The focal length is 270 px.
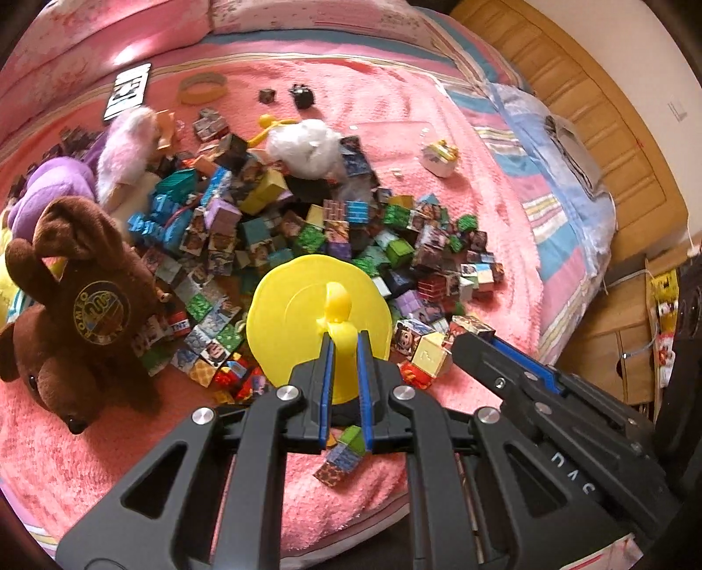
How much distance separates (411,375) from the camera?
0.772 ft

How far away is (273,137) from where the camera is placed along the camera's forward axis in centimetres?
23.9

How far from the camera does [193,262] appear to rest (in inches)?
9.11

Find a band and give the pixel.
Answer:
(203, 88)

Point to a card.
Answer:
(127, 90)

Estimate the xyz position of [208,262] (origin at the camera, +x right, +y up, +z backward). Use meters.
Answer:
(-0.118, 0.013, -0.210)

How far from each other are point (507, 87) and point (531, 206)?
546mm

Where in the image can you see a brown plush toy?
[75,307]

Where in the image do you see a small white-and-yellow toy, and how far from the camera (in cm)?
(441, 156), 37.9 cm

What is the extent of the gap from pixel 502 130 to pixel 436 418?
87.6 cm

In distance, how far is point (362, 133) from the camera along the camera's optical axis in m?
0.39

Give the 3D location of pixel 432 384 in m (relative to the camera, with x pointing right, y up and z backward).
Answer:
(0.096, -0.119, -0.273)

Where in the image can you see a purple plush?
(48, 189)

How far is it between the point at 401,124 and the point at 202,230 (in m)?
0.40

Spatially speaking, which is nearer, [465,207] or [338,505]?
[338,505]

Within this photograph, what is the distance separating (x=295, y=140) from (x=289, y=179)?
4.3 cm

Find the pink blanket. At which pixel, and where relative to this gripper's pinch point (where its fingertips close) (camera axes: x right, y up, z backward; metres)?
(395, 91), offset (0.103, 0.429, -0.339)

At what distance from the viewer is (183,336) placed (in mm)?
213

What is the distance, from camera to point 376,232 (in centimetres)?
28.8

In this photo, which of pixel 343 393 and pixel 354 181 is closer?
pixel 343 393

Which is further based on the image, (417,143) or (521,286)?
(417,143)

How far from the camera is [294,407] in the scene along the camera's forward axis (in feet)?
0.25

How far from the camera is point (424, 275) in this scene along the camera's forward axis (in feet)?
0.87
